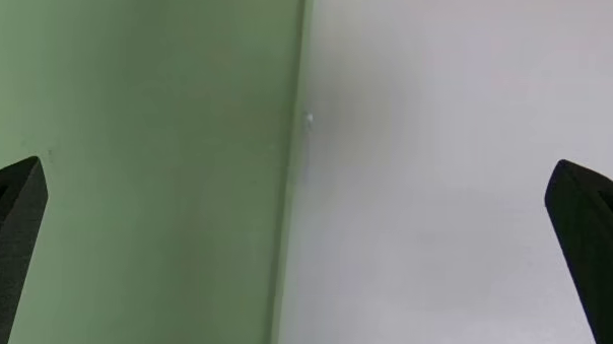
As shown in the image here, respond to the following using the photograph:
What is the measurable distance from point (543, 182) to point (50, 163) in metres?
0.212

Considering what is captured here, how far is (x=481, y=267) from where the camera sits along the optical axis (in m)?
0.276

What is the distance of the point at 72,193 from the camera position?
0.944 ft

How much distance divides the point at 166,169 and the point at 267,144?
0.150 feet

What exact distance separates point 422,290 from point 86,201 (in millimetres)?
151

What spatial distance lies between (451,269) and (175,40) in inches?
6.04

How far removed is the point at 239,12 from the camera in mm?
288

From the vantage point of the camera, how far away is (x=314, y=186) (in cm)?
28.3

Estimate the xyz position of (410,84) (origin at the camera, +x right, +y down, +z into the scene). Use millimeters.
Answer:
(42, -36, 283)

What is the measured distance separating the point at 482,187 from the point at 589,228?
172 mm

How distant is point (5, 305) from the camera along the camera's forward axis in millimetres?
95

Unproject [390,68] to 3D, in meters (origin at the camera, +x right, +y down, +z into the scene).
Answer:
(0.034, -0.043, 0.284)

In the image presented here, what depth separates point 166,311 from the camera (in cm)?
28.2

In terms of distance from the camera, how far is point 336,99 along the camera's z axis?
284 mm

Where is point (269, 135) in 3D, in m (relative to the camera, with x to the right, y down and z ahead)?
(-0.017, -0.015, 0.284)

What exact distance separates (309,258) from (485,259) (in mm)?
72

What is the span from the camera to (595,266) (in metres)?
0.107

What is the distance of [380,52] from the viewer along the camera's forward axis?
0.285m
